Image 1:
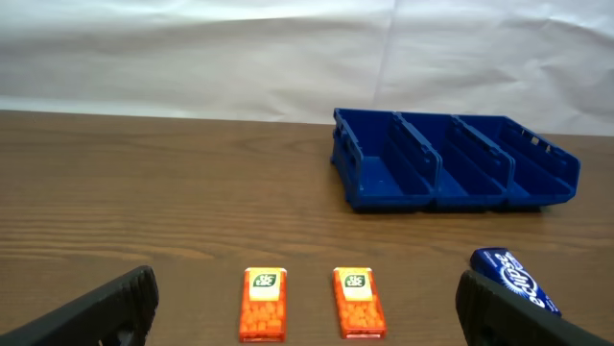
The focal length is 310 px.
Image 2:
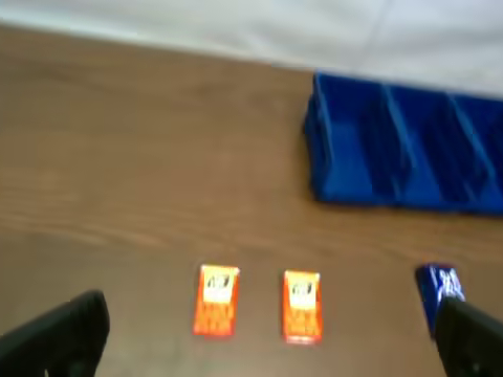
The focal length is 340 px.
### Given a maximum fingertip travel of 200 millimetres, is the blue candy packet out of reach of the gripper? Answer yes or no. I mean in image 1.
yes

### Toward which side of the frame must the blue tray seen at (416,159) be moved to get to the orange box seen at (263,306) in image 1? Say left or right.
left

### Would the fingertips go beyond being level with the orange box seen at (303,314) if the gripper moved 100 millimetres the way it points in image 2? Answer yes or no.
no

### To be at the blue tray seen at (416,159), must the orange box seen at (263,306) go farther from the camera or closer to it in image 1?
farther

